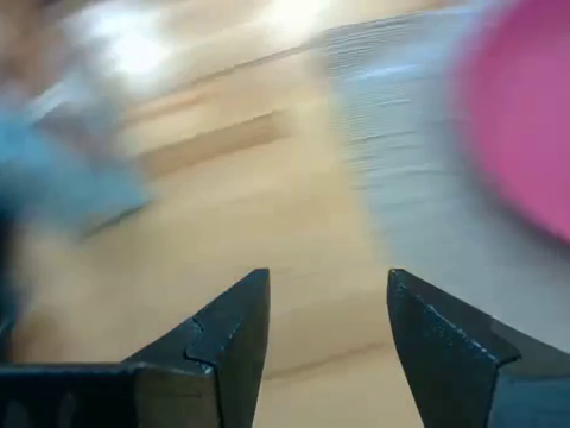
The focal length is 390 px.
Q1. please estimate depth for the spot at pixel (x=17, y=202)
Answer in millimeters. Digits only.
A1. 265

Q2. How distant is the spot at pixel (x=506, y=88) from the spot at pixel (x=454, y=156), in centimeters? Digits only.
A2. 5.9

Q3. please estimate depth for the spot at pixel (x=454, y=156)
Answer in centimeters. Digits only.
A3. 23.4

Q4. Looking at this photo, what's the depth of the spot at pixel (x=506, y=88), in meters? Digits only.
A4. 0.242

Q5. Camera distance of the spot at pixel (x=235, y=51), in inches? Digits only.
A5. 11.3

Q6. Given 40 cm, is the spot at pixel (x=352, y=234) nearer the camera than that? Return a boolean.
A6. true

